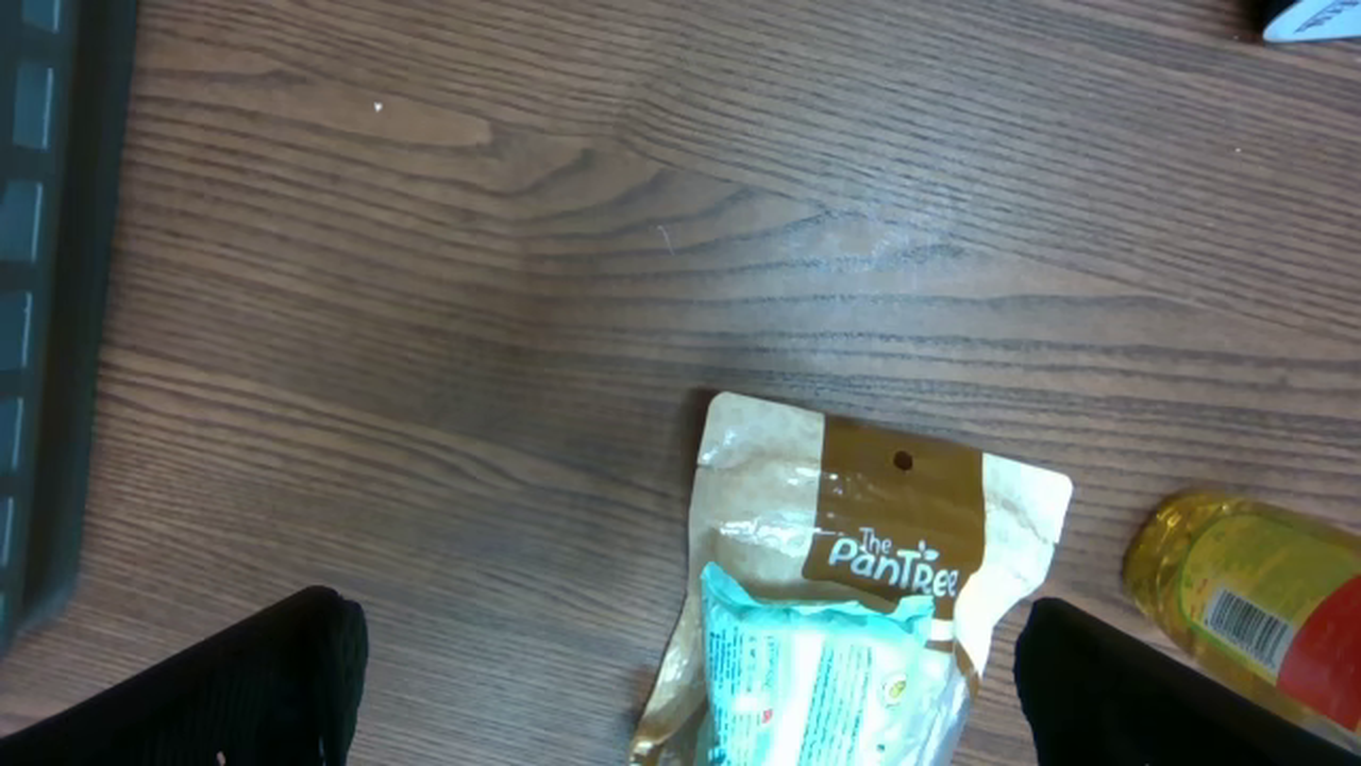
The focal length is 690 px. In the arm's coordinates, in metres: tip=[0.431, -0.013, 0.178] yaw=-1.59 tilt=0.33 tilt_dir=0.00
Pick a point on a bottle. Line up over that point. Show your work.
Bottle: pixel (1240, 571)
Going straight down, the gripper lands at: (681, 413)
Error right in the picture ≈ 0.191 m
Error up in the picture ≈ -0.043 m
Picture right, in the arm's axes = (cos(yaw), sin(yaw)) = (cos(-1.59), sin(-1.59)) = (-0.019, -1.000)
Picture up, in the arm's axes = (-sin(yaw), cos(yaw)) = (1.000, -0.019)
Move = error right × picture right + error up × picture up = 0.191 × (-0.019, -1.000) + (-0.043) × (1.000, -0.019) = (-0.047, -0.190) m
New position = tip + move = (0.431, -0.013) + (-0.047, -0.190) = (0.384, -0.203) m
Distance to move = √((-0.047)² + (-0.190)²) = 0.196 m
Lined up to begin with (within 0.02 m)? 0.196 ≥ 0.02, so no
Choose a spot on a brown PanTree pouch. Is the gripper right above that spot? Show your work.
Brown PanTree pouch: pixel (847, 511)
Going straight down, the gripper lands at: (681, 413)
Error right in the picture ≈ 0.060 m
Error up in the picture ≈ -0.028 m
Picture right, in the arm's axes = (cos(yaw), sin(yaw)) = (cos(-1.59), sin(-1.59)) = (-0.019, -1.000)
Picture up, in the arm's axes = (-sin(yaw), cos(yaw)) = (1.000, -0.019)
Move = error right × picture right + error up × picture up = 0.060 × (-0.019, -1.000) + (-0.028) × (1.000, -0.019) = (-0.029, -0.059) m
New position = tip + move = (0.431, -0.013) + (-0.029, -0.059) = (0.402, -0.072) m
Distance to move = √((-0.029)² + (-0.059)²) = 0.066 m
Lined up (within 0.02 m)? 0.066 ≥ 0.02, so no
